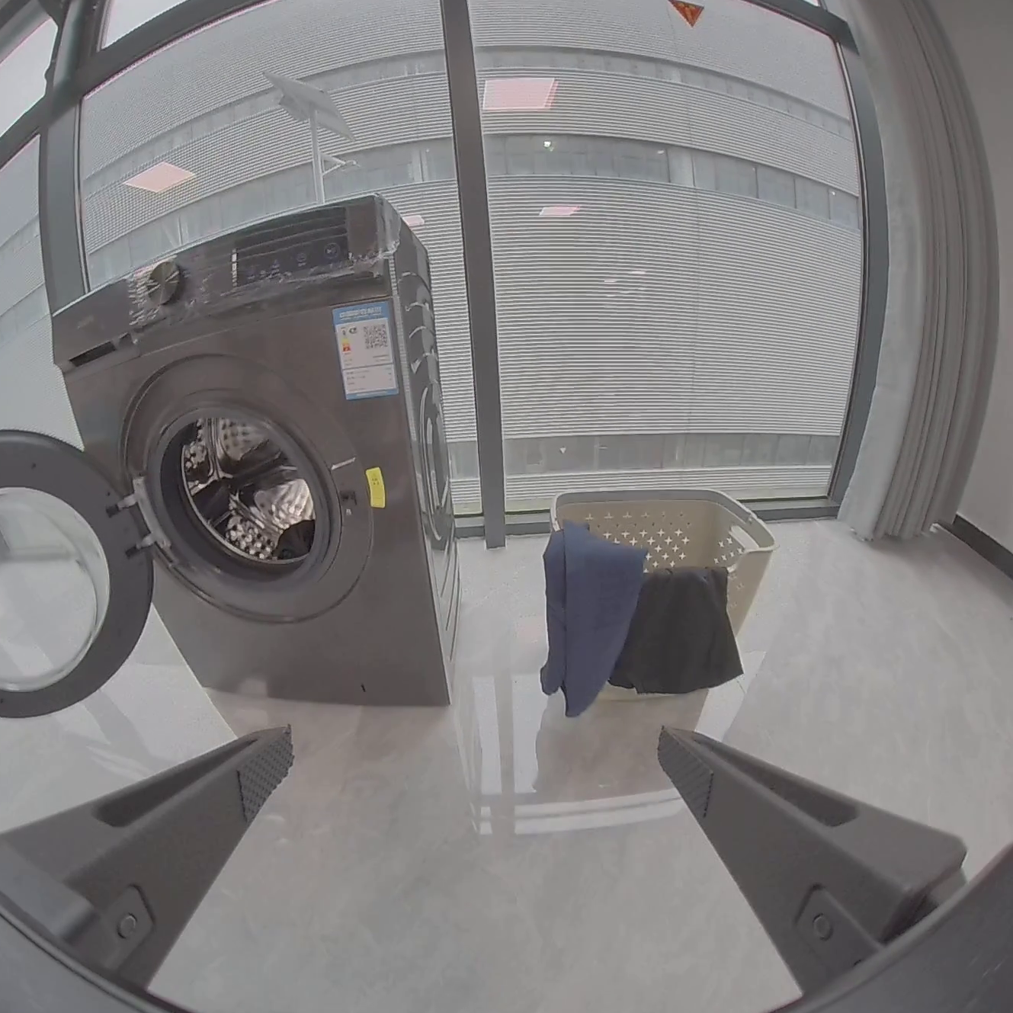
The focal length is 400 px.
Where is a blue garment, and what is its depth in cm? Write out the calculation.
Pixel: (594, 576)
Opposite edges: (546, 612), (626, 635)
Size in the image = √((626 − 546)² + (635 − 612)²) = 83 px
Actual size ≈ 12.2 cm
Distance from the camera = focal length × actual size / size in the image = 400 × 12.2 / 83 = 58.8 cm
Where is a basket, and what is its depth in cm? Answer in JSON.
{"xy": [685, 527], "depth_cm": 77.6}
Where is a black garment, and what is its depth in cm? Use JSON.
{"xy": [680, 645], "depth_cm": 56.8}
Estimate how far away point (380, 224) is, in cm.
36.2
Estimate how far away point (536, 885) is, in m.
0.442
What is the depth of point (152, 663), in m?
0.866
